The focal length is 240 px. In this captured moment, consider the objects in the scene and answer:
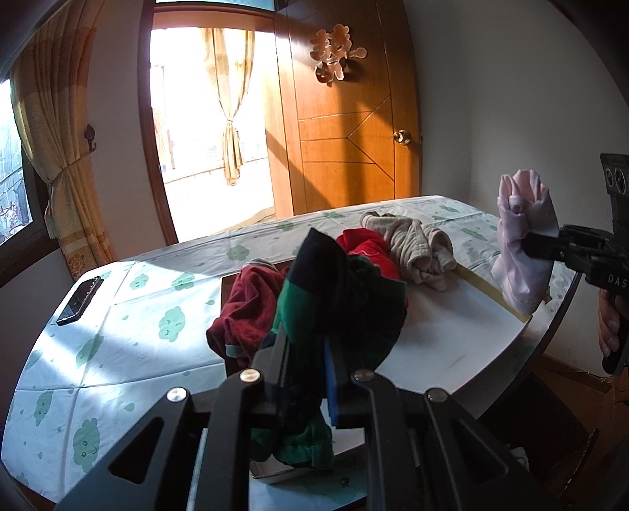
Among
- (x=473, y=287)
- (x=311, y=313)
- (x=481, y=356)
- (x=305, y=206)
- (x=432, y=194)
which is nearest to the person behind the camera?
(x=311, y=313)

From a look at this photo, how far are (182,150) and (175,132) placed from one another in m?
0.216

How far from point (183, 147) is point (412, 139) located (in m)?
2.163

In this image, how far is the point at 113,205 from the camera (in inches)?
27.53

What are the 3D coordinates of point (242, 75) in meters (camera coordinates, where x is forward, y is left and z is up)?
(1.868, 0.679, 2.044)

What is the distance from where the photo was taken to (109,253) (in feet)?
2.299

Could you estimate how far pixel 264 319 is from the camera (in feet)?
0.650

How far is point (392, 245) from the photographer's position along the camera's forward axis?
297 mm

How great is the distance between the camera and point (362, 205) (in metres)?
0.602

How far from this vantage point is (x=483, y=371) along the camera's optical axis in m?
0.137

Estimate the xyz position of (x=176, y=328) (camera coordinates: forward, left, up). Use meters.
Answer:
(0.251, 0.157, -0.072)

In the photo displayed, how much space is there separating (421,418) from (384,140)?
3.414ft

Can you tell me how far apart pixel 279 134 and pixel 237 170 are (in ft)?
4.190

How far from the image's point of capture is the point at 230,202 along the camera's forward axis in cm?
248.6

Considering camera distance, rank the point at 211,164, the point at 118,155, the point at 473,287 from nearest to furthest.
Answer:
the point at 473,287, the point at 118,155, the point at 211,164

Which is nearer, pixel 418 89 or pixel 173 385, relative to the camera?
pixel 173 385

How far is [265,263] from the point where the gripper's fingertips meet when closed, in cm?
15.7

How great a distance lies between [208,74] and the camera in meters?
1.693

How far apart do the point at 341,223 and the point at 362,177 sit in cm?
65.2

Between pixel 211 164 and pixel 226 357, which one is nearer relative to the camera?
pixel 226 357

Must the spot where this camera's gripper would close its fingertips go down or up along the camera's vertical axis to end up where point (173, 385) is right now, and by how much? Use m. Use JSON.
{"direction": "down", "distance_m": 0.075}

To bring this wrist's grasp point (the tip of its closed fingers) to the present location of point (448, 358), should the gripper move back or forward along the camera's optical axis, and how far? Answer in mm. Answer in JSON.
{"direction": "forward", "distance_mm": 52}

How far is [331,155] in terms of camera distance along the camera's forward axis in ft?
3.606

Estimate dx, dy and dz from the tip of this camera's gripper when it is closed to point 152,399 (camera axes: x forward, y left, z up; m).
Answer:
(0.033, 0.143, -0.086)

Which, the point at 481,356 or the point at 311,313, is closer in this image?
the point at 311,313

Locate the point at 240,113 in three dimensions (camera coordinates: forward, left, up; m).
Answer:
(2.147, 0.718, 1.682)

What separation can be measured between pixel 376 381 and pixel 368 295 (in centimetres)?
4.9
